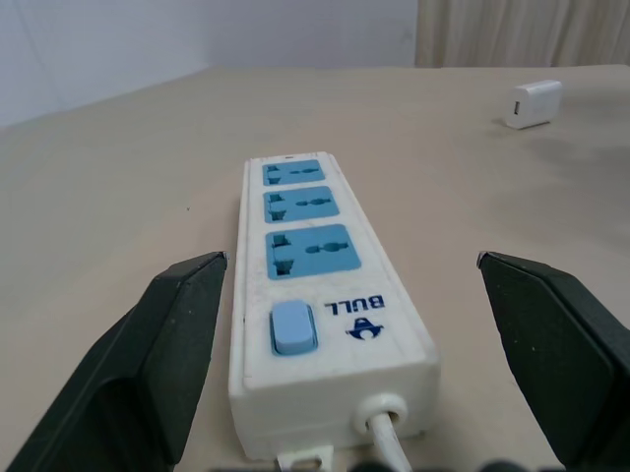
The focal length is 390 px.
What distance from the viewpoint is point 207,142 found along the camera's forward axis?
1.307ft

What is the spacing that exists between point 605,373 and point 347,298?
72mm

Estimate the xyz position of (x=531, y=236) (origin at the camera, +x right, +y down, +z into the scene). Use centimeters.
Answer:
(11.8, 0.0, 21.2)

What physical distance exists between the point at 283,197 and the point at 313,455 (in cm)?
11.4

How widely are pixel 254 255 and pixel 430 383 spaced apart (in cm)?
7.7

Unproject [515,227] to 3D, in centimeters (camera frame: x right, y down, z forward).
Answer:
(11.4, -0.6, 22.0)

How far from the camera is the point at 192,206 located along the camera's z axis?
0.27 metres

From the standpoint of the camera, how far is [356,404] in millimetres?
105

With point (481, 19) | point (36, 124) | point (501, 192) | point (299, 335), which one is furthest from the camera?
point (481, 19)

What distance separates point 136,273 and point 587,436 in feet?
0.67

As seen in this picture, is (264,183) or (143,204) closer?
(264,183)

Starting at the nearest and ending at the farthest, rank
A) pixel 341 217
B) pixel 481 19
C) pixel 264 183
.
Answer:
pixel 341 217
pixel 264 183
pixel 481 19

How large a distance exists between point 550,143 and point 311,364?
32.9cm

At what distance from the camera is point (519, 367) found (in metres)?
0.09

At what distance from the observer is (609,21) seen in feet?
3.92

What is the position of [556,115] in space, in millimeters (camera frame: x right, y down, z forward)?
(249, -126, 396)

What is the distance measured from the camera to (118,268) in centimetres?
21.4

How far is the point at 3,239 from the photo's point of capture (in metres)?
0.25

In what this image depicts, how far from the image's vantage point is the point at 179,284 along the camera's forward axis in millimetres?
75

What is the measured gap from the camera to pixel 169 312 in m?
0.07

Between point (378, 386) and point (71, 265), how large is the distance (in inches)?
7.73

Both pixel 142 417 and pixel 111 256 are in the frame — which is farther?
pixel 111 256

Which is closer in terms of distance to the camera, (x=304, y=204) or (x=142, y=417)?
(x=142, y=417)
